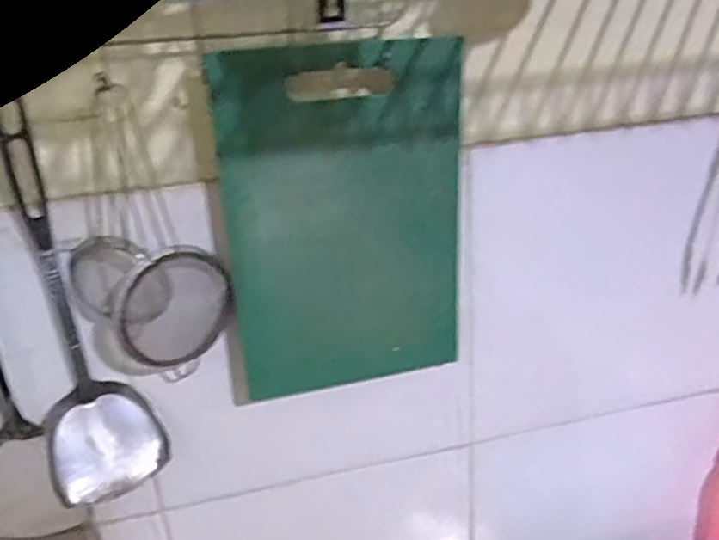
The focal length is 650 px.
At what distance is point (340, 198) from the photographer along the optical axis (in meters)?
0.500

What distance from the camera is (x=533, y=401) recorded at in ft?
2.166

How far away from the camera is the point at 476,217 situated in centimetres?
55.4

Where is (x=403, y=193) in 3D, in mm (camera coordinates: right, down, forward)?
(35, -61, 517)

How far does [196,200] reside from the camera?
0.502 metres

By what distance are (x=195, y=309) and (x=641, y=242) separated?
1.377 ft

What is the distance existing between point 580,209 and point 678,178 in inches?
3.47

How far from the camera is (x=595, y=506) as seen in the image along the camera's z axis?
2.720 feet

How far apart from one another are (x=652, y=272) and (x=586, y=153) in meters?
0.156

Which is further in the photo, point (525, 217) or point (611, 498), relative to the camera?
point (611, 498)

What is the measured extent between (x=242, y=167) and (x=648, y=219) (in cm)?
38.2

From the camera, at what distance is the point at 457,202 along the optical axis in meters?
0.535

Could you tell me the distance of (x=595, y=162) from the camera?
574 millimetres

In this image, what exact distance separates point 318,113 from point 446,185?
125 mm

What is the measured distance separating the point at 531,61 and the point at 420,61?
0.357ft

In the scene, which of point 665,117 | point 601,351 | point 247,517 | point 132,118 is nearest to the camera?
point 132,118

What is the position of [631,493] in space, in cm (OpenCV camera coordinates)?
(34.7, 28.4, 82.3)

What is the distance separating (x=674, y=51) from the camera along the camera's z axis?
0.547 metres

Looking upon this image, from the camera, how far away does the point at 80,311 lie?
0.506 meters

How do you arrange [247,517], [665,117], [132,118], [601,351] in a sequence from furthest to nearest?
[247,517] > [601,351] > [665,117] > [132,118]

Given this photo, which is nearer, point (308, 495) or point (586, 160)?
point (586, 160)

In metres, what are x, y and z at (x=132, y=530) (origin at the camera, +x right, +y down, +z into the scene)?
(-0.212, 0.243, 0.604)

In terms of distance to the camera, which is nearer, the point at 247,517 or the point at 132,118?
the point at 132,118
